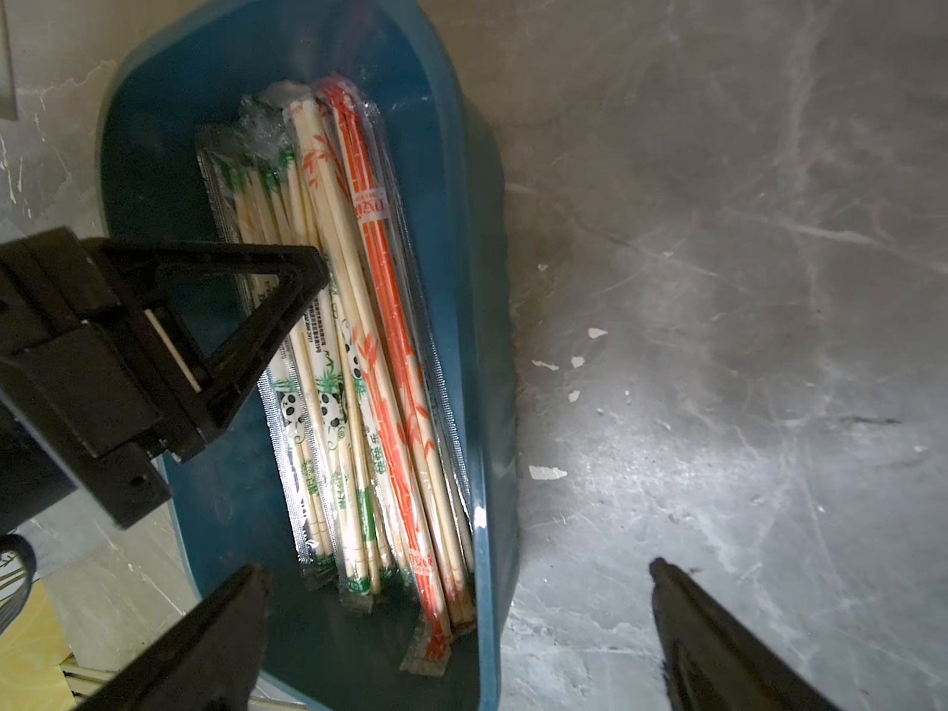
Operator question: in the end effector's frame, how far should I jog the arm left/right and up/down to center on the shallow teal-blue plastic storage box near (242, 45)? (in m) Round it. 0.07 left, then 0.12 up
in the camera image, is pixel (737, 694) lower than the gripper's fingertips yes
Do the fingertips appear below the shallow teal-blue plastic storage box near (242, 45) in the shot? yes
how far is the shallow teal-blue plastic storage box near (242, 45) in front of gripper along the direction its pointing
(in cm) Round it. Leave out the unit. 10
